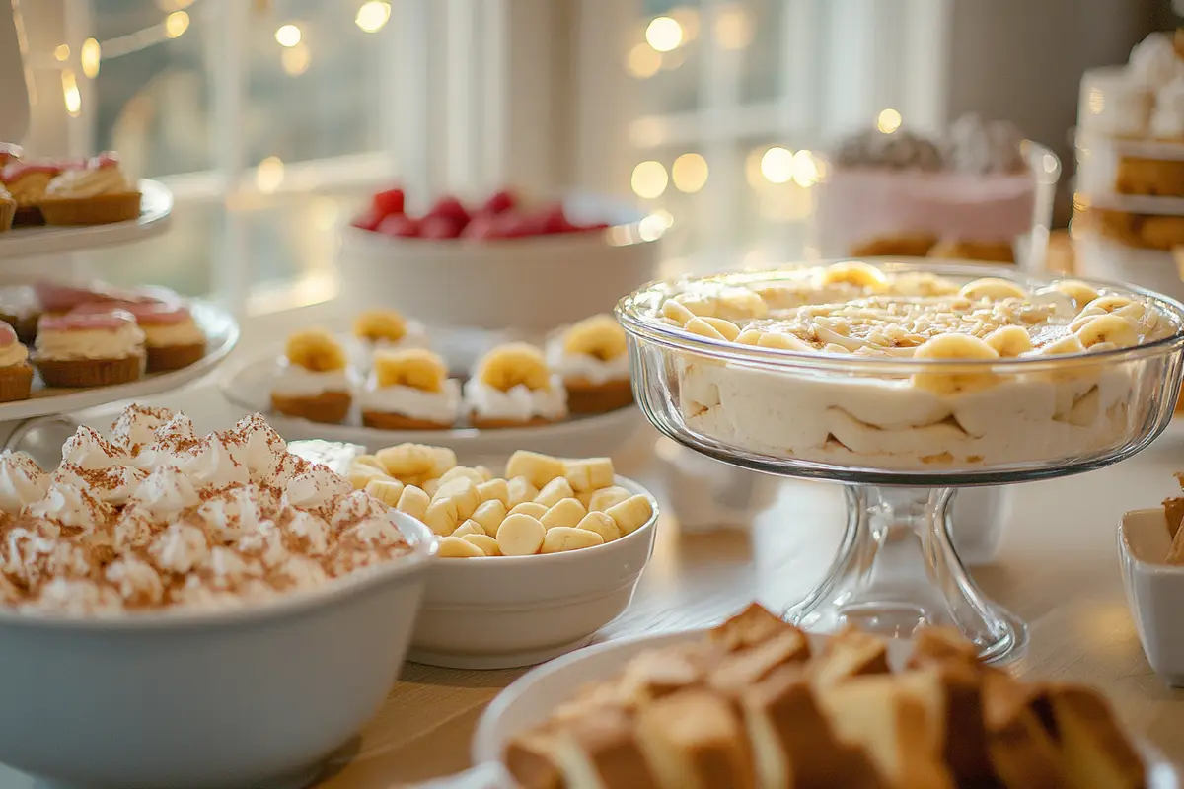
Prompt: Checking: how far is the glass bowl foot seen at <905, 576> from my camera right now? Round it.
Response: 97 cm

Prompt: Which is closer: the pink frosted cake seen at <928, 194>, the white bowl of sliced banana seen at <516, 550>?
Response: The white bowl of sliced banana

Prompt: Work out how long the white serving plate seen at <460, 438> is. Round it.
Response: 21 cm

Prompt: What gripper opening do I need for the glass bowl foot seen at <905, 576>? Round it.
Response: 9 cm

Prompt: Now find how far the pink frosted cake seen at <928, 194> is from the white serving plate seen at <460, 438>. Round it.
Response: 46 cm

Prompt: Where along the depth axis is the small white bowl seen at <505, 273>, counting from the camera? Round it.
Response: 124 cm

